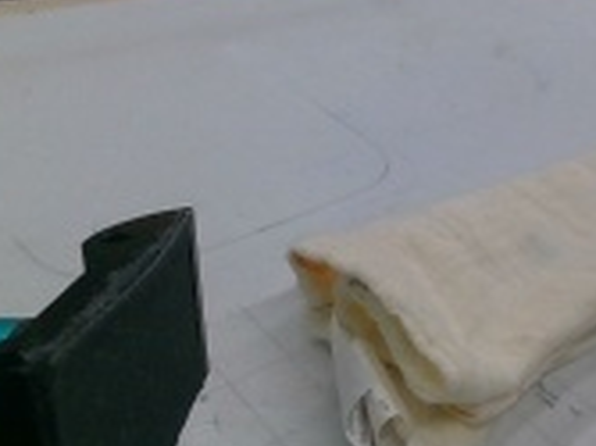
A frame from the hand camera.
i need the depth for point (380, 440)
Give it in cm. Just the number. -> 18.8
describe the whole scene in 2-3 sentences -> A blurry close-up shows a pale, whitish surface with thin dark curved lines on it. A folded cream cloth lies on the right, with some white printed material tucked under or inside it. A dark gripper finger pokes in at the lower left, with a bit of teal at the image edge.
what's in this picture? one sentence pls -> A dark gripper finger at the lower left sits near a folded cream cloth on a pale, marked surface.
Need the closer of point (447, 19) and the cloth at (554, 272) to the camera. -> cloth at (554, 272)
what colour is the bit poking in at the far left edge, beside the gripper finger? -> teal
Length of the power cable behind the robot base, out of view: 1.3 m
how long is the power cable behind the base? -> 1.3 m
